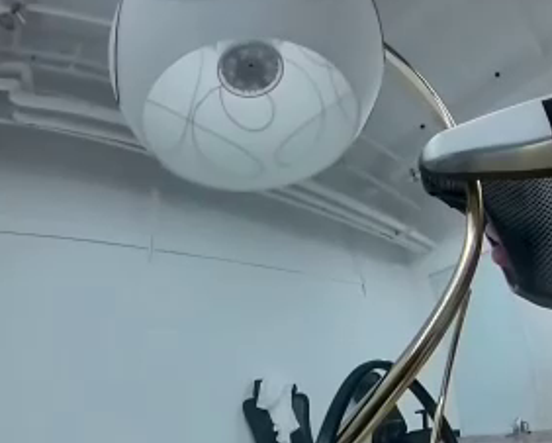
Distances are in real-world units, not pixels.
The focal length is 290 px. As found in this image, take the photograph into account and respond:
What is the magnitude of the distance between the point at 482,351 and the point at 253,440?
3.099m

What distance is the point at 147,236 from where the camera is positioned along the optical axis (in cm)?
208.0

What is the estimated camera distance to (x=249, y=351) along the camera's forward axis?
2046mm

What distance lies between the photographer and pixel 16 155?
5.918 ft

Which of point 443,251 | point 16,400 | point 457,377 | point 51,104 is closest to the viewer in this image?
point 16,400

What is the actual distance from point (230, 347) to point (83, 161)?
5.926 ft

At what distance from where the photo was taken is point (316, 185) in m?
2.657

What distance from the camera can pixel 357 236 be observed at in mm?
3752

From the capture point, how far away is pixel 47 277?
1533mm

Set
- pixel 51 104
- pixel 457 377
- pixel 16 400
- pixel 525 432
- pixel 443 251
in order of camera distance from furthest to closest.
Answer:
pixel 443 251
pixel 457 377
pixel 525 432
pixel 51 104
pixel 16 400

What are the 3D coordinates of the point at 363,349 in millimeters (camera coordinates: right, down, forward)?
(914, 1275, 2750)

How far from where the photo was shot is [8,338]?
122.2 centimetres

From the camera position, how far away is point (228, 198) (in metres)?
2.747

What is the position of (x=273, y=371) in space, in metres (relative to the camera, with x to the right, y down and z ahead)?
(-0.021, 1.139, 2.056)

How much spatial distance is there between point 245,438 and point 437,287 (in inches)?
131.07

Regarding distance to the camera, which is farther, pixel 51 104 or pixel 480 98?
pixel 480 98

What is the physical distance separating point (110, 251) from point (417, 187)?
3.851 metres

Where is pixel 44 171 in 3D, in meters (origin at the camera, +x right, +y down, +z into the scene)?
(-1.632, -0.457, 1.872)

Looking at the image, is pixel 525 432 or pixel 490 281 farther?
pixel 490 281

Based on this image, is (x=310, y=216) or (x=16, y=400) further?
(x=310, y=216)

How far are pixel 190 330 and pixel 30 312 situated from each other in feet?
3.382

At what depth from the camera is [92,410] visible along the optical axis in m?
1.267

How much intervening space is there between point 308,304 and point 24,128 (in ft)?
9.202
